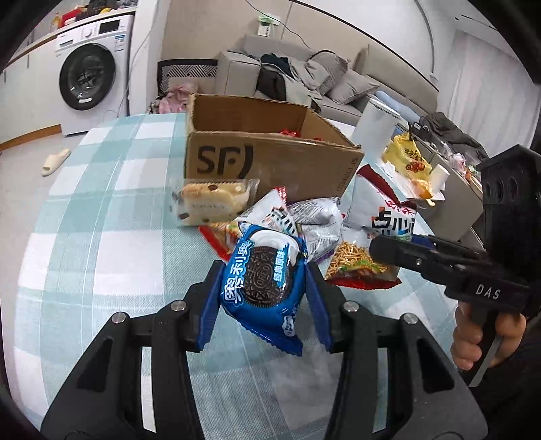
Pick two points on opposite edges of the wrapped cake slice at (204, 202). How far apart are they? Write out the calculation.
Real size ≈ 8.4 cm
Edge pixels: (170, 202), (253, 202)
Size in pixels = 253 − 170 = 83 px
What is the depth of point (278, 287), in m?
0.104
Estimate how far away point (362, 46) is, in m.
1.652
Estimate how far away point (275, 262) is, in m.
0.113
